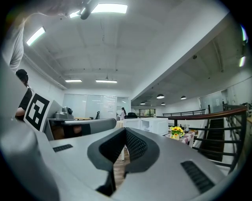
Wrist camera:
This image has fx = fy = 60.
In terms of distance to the camera, which is greater: the microwave at <155, 125> or the point at <101, 128>?
A: the point at <101, 128>
B: the microwave at <155, 125>
=> B
Am I right that the point at <138, 78> is closer to the camera than the point at <110, 45>, or not?
A: Yes
B: No
=> B
Given the point at <142, 78> and the point at <100, 111>, return the one farther from the camera.
A: the point at <142, 78>
B: the point at <100, 111>
=> B
Which one's nearer, the point at <73, 87> or the point at <110, 49>?
A: the point at <73, 87>
B: the point at <110, 49>
=> B
how far away is the point at <138, 78> from the microwave at <155, 125>
A: 2.9 meters
B: 1.9 meters
=> A
